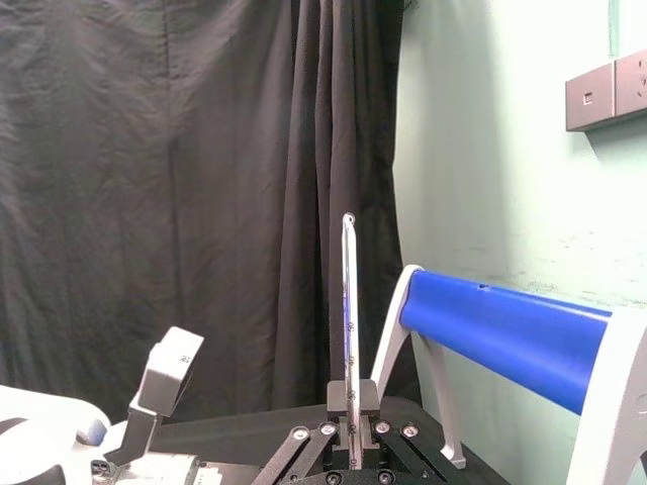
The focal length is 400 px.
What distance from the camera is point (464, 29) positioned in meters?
0.98

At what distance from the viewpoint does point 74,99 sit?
120.4 cm

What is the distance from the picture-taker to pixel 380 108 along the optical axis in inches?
40.01

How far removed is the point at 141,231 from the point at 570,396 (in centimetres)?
119.3

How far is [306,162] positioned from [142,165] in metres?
0.53

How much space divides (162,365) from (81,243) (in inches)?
46.23

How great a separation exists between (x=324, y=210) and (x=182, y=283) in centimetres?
51.7

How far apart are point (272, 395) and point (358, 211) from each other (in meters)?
0.55

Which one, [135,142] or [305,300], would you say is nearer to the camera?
[305,300]

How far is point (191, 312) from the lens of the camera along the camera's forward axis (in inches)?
46.75

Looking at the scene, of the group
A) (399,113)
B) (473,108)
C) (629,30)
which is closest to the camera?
(629,30)

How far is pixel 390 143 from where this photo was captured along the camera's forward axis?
104.4 cm

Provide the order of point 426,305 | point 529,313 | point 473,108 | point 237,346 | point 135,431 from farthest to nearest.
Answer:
point 237,346
point 473,108
point 426,305
point 529,313
point 135,431

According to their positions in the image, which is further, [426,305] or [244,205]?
[244,205]

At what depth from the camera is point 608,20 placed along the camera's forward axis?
2.076 feet

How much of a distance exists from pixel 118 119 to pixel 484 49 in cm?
103.3

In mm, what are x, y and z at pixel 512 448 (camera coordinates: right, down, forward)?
(415, 449, 888)

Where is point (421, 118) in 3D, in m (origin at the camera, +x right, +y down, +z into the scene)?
(0.282, -0.393, 1.197)

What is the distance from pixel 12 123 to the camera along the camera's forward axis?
1225mm

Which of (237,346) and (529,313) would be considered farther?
(237,346)

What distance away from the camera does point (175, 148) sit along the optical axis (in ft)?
3.87

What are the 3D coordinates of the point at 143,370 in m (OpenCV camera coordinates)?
(-0.563, 0.371, 1.208)

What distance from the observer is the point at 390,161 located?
103.9 centimetres
